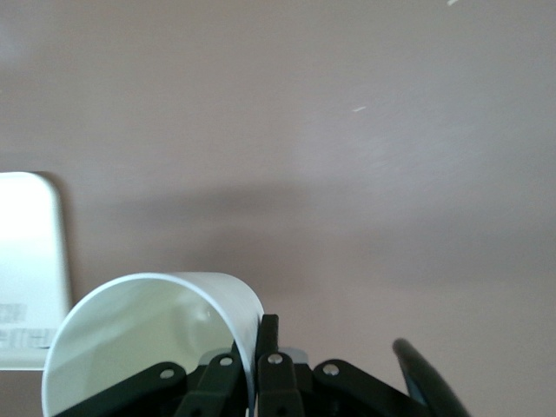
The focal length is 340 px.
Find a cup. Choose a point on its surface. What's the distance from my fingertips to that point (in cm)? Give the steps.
Where the fingertips would meet: at (257, 332), depth: about 16.4 cm
Cup: at (142, 321), depth: about 17.5 cm
Forward = object depth - fingertip depth = 17.5 - 16.4 = 1.1 cm
Right of the fingertips: about -6.1 cm
Down from the fingertips: about -0.1 cm
Distance = sqrt(forward^2 + right^2 + down^2) = sqrt(1.1^2 + (-6.1)^2 + (-0.1)^2) = 6.2 cm
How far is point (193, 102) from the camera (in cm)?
33.7
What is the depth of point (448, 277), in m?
0.329
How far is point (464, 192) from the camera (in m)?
0.320
